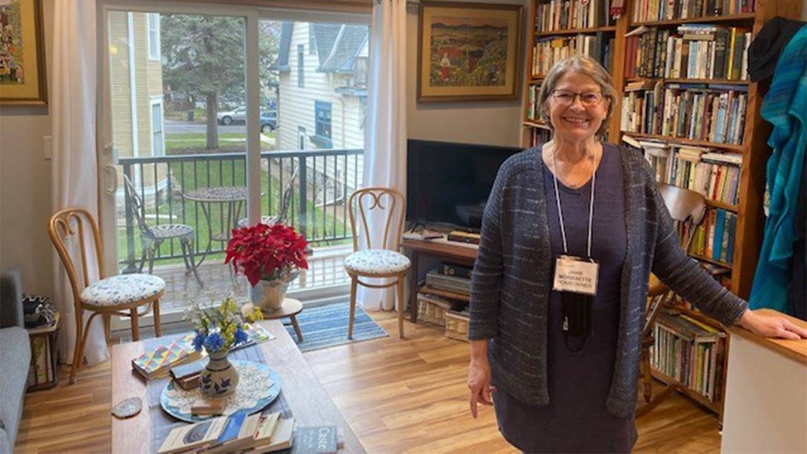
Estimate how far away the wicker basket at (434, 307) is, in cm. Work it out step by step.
Endpoints: (417, 299), (451, 307)
Physical size ≈ 22.1 cm
Size in the image = √((451 − 417)² + (307 − 299)²) = 35 px
Focal length ≈ 680 px
Distance = focal length × physical size / size in the image = 680 × 22.1 / 35 = 429.4 cm
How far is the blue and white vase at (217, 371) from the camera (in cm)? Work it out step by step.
Endpoints: (219, 351), (219, 397)
Physical size ≈ 15.9 cm
Size in the image = 397 − 351 = 46 px
Distance = focal length × physical size / size in the image = 680 × 15.9 / 46 = 235.0 cm
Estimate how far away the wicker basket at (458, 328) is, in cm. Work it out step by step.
Endpoints: (456, 311), (456, 340)
Physical size ≈ 17.4 cm
Size in the image = 340 − 311 = 29 px
Distance = focal length × physical size / size in the image = 680 × 17.4 / 29 = 408.0 cm
